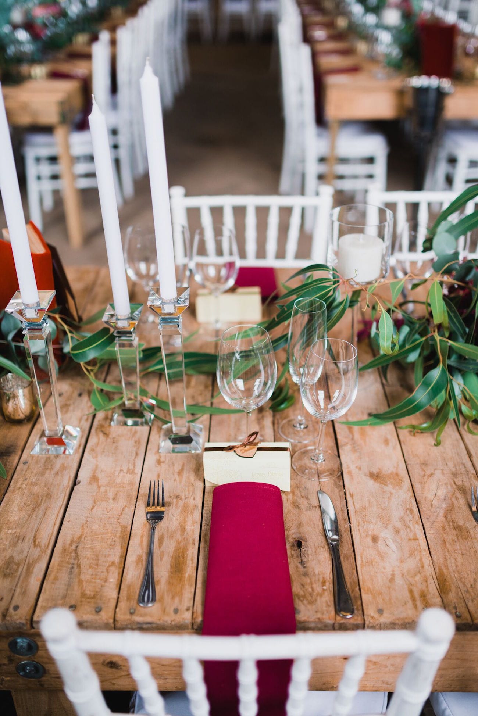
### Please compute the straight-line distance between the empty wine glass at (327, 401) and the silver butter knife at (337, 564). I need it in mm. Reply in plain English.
Around 194 mm.

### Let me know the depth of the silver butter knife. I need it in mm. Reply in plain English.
It's 1093 mm away.

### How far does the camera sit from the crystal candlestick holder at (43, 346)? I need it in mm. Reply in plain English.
Its depth is about 1205 mm.

